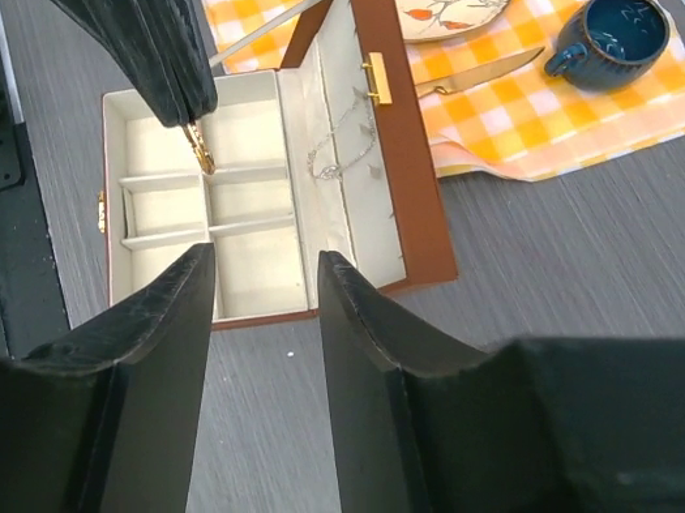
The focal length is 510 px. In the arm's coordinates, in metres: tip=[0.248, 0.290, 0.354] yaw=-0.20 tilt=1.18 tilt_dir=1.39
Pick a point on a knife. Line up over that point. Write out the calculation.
Knife: pixel (461, 81)
Spot straight below the gripper: (286, 330)
Error right in the picture ≈ 0.179 m
Error up in the picture ≈ 0.244 m
Picture right, in the arm's axes = (cos(yaw), sin(yaw)) = (cos(-0.20), sin(-0.20)) = (0.980, -0.199)
Picture up, in the arm's axes = (-sin(yaw), cos(yaw)) = (0.199, 0.980)
Move = error right · picture right + error up · picture up = 0.179 · (0.980, -0.199) + 0.244 · (0.199, 0.980) = (0.224, 0.203) m
Target = tip + move = (0.248, 0.290) + (0.224, 0.203) = (0.472, 0.493) m
Distance to move = √(0.224² + 0.203²) = 0.302 m
Lined up before moving (within 0.02 m)? 0.302 ≥ 0.02, so no
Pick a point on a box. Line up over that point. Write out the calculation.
Box: pixel (339, 98)
Spot straight below the gripper: (286, 330)
Error right in the picture ≈ 0.043 m
Error up in the picture ≈ 0.161 m
Picture right, in the arm's axes = (cos(yaw), sin(yaw)) = (cos(-0.20), sin(-0.20)) = (0.980, -0.199)
Picture up, in the arm's axes = (-sin(yaw), cos(yaw)) = (0.199, 0.980)
Move = error right · picture right + error up · picture up = 0.043 · (0.980, -0.199) + 0.161 · (0.199, 0.980) = (0.074, 0.149) m
Target = tip + move = (0.248, 0.290) + (0.074, 0.149) = (0.322, 0.439) m
Distance to move = √(0.074² + 0.149²) = 0.166 m
Lined up before moving (within 0.02 m)? 0.166 ≥ 0.02, so no
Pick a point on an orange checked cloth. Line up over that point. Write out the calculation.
Orange checked cloth: pixel (525, 127)
Spot straight below the gripper: (286, 330)
Error right in the picture ≈ 0.236 m
Error up in the picture ≈ 0.193 m
Picture right, in the arm's axes = (cos(yaw), sin(yaw)) = (cos(-0.20), sin(-0.20)) = (0.980, -0.199)
Picture up, in the arm's axes = (-sin(yaw), cos(yaw)) = (0.199, 0.980)
Move = error right · picture right + error up · picture up = 0.236 · (0.980, -0.199) + 0.193 · (0.199, 0.980) = (0.270, 0.142) m
Target = tip + move = (0.248, 0.290) + (0.270, 0.142) = (0.518, 0.432) m
Distance to move = √(0.270² + 0.142²) = 0.305 m
Lined up before moving (within 0.02 m)? 0.305 ≥ 0.02, so no
